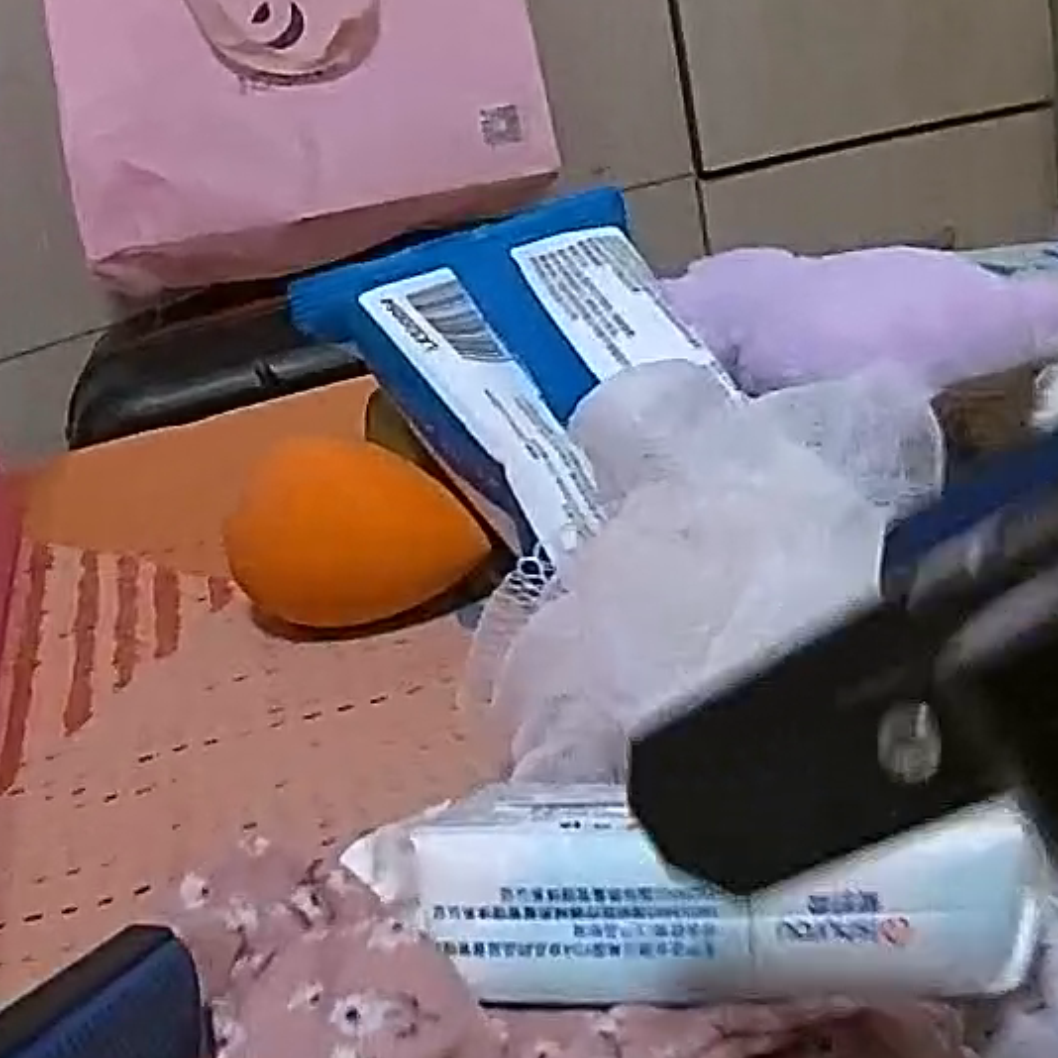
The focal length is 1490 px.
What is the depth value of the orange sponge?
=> 29 centimeters
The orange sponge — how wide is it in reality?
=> 4 centimeters
